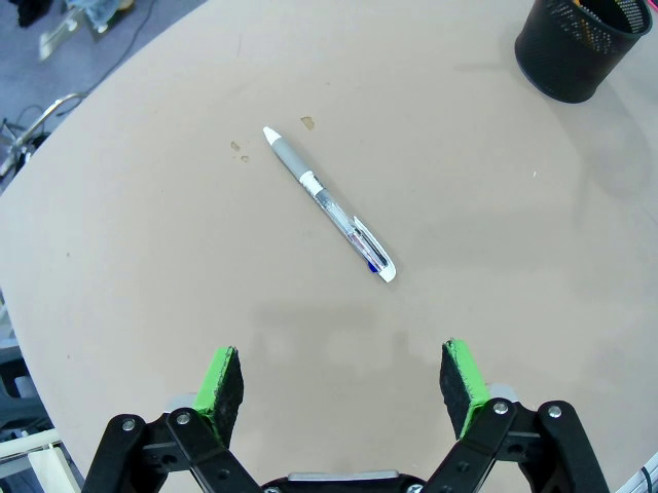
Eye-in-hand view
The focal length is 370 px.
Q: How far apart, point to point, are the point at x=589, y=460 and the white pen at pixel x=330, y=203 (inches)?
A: It comes to 8.2 in.
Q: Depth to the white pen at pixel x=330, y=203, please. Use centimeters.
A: It's roughly 24.5 cm from the lens.
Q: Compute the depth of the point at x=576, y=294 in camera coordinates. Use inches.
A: Close to 8.7 in.
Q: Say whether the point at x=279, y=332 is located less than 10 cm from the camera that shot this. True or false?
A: false
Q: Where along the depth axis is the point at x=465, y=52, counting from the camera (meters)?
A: 0.252 m from the camera.
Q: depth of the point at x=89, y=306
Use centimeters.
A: The point at x=89, y=306 sits about 27.5 cm away.
